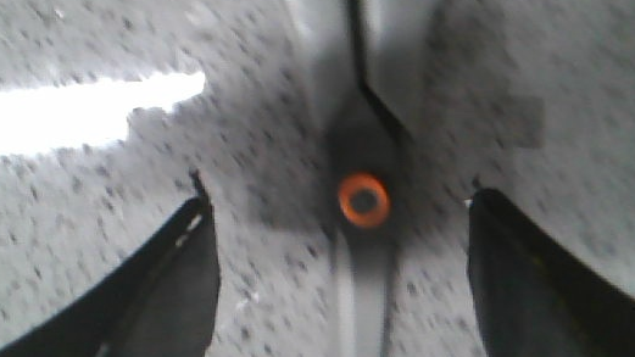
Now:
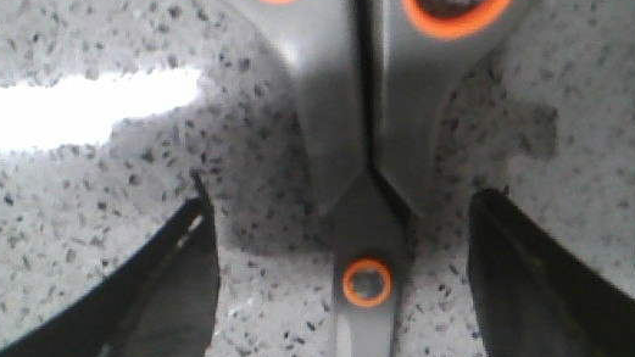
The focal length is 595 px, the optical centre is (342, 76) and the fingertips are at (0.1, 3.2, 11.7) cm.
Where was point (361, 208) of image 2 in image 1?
[354, 125]
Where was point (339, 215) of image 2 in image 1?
[333, 133]
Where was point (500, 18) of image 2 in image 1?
out of view
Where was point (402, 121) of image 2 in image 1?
[390, 39]
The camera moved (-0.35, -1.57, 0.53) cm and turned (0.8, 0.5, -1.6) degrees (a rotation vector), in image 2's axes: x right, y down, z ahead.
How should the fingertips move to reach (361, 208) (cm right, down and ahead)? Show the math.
Same point in image 1: (354, 125)
Lens distortion: small
Corrected for the turn = (354, 125) rotated by (-0.8, -0.5, 1.6) degrees = (347, 134)
Parallax in y = 134 - 208 = -74 px
Pixels from centre = 134 - 76 = 58 px
Depth = (focal length * move down - pixels from centre * move ahead) / parallax = (595 * (-1.57) - 58 * 0.53) / (-74) = (-934.15 - 30.74) / (-74) = -964.89 / (-74) = 13.0 cm
Right of the camera = (x - centre x) * depth / focal length = (361 - 342) * 13.0 / 595 = 0.4 cm
Down from the camera = (y - centre y) * depth / focal length = (208 - 76) * 13.0 / 595 = 2.9 cm
From the fingertips = (right, down, depth) - fingertips = (0.4, 2.9, 13.0) - (0.1, 3.2, 11.7) = (0.3, -0.3, 1.3) cm
Between the fingers? maybe
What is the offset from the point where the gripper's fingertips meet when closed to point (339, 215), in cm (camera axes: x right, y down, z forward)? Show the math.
Same point in image 1: (333, 133)
Lens distortion: small
Corrected for the turn = (333, 133) rotated by (-0.8, -0.5, 1.6) degrees = (326, 141)
Parallax in y = 141 - 215 = -74 px
Pixels from centre = 141 - 76 = 65 px
Depth = (focal length * move down - pixels from centre * move ahead) / parallax = (595 * (-1.57) - 65 * 0.53) / (-74) = (-934.15 - 34.45) / (-74) = -968.6 / (-74) = 13.1 cm
Right of the camera = (x - centre x) * depth / focal length = (339 - 342) * 13.1 / 595 = -0.1 cm
Down from the camera = (y - centre y) * depth / focal length = (215 - 76) * 13.1 / 595 = 3.1 cm
From the fingertips = (right, down, depth) - fingertips = (-0.1, 3.1, 13.1) - (0.1, 3.2, 11.7) = (-0.2, -0.1, 1.4) cm
Between the fingers? maybe
